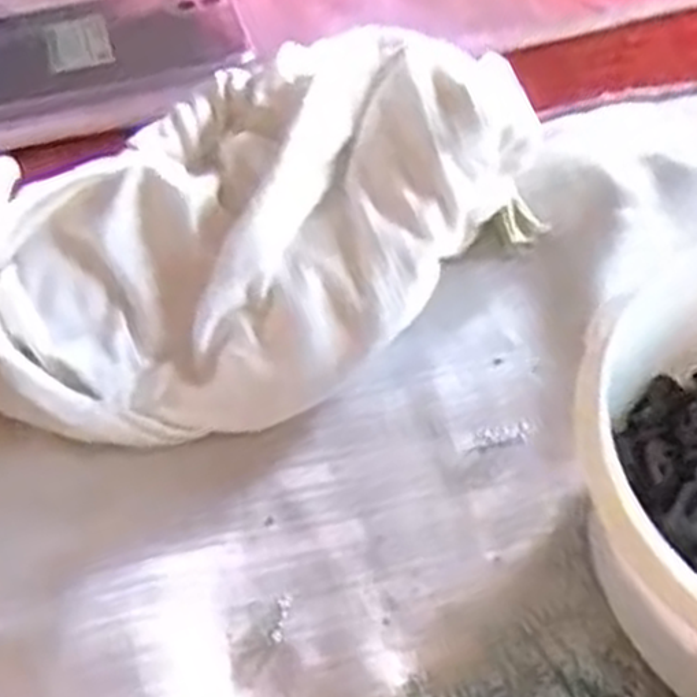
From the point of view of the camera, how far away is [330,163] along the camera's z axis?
1.408ft

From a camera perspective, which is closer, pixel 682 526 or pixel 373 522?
pixel 682 526

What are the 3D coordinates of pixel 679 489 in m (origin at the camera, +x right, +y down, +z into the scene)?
(0.097, 0.042, 0.330)

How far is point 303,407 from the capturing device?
16.03 inches

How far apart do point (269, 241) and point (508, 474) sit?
4.81 inches

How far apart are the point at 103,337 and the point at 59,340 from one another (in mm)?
17

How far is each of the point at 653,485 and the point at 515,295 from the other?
0.127 meters

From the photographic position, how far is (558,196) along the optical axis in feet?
1.497

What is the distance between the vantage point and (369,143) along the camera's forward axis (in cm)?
43.5

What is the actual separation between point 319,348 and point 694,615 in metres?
0.169

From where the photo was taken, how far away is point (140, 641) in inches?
13.40

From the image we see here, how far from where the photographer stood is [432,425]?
0.408 m

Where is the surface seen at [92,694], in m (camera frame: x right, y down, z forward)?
(-0.080, 0.108, 0.332)

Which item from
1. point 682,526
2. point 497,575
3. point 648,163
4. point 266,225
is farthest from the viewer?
point 648,163

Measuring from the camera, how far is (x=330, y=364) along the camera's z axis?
406 millimetres

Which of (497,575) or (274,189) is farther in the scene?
(274,189)

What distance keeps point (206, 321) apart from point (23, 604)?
0.124 metres

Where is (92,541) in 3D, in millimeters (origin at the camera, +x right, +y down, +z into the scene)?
(-89, 67, 371)

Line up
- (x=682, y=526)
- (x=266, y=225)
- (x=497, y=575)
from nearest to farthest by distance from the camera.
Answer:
(x=682, y=526) → (x=497, y=575) → (x=266, y=225)

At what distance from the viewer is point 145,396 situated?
0.404m

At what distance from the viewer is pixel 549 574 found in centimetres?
36.4

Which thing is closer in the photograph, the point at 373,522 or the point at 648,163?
the point at 373,522

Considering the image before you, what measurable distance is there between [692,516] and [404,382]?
13.0 centimetres
